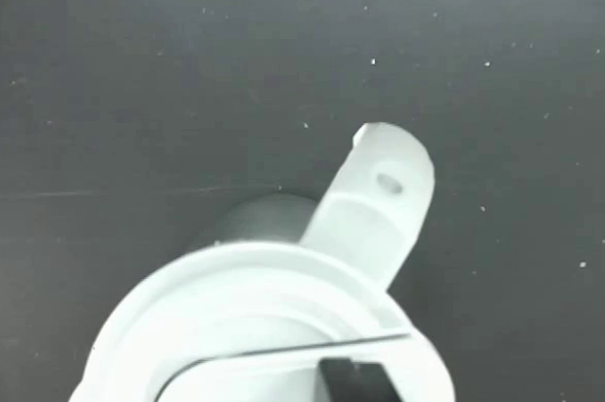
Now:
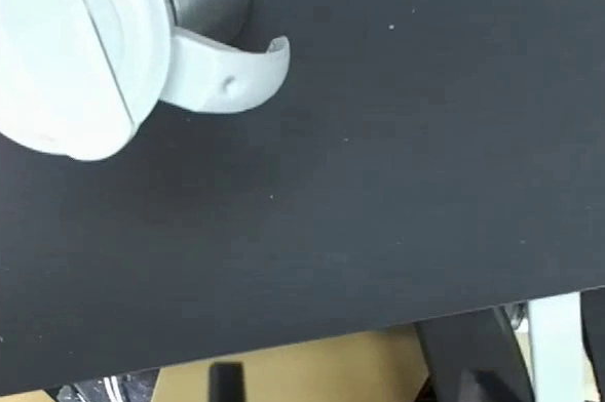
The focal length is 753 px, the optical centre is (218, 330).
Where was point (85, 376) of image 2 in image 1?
out of view
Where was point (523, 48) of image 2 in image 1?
out of view
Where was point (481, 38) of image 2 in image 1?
out of view
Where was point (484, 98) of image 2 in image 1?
out of view
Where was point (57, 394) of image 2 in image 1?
out of view
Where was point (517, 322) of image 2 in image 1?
out of view
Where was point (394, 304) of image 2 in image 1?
out of view
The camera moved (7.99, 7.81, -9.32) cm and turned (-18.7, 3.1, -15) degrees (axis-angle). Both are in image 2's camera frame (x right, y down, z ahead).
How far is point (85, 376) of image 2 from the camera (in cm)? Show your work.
Same point in image 1: out of view, so can't triangulate
Estimated depth ≈ 63.6 cm
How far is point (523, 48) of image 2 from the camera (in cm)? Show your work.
Same point in image 1: out of view, so can't triangulate
Estimated depth ≈ 46.6 cm
